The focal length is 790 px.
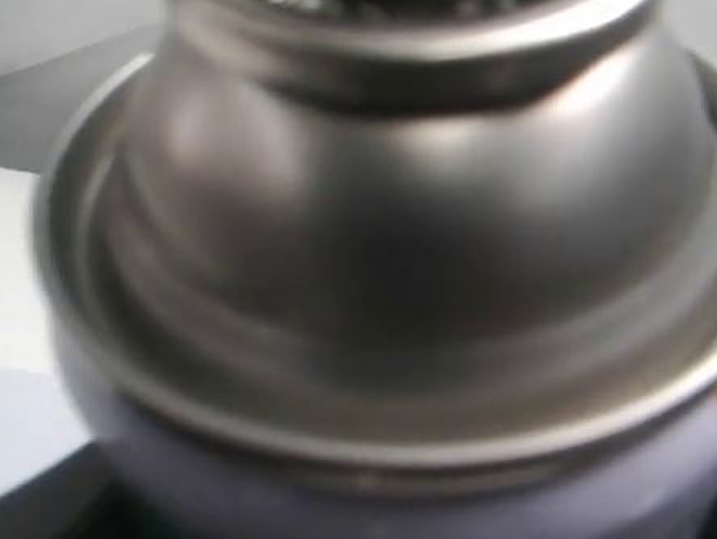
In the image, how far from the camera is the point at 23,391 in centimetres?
38.5

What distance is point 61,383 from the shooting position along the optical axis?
390 millimetres

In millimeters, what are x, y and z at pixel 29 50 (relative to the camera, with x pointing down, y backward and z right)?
(-158, -589, -236)

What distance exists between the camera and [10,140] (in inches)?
25.82

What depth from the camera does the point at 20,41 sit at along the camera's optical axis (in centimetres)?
58.5

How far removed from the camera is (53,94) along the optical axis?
0.612 meters

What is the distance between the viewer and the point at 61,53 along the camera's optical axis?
584 millimetres

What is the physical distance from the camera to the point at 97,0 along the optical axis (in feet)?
1.798

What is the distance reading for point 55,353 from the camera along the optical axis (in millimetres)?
408

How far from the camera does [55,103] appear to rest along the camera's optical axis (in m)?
0.617
